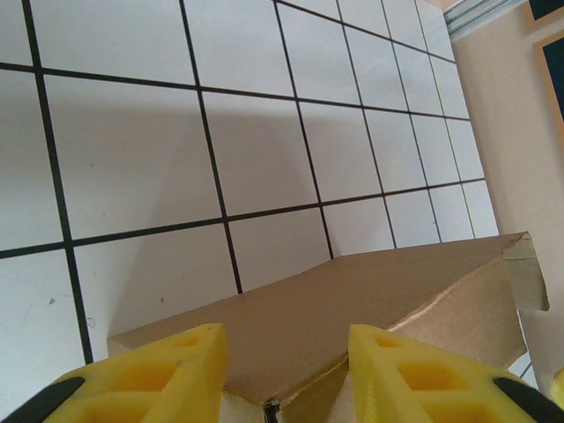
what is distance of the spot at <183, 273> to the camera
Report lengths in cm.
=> 22.6 centimeters
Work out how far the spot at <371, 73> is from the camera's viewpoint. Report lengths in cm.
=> 41.0 centimeters
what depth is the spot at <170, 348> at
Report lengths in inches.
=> 3.0 inches
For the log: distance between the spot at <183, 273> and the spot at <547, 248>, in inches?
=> 22.8 inches
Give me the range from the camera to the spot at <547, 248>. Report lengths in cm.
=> 54.3 centimeters
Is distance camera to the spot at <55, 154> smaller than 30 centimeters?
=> yes
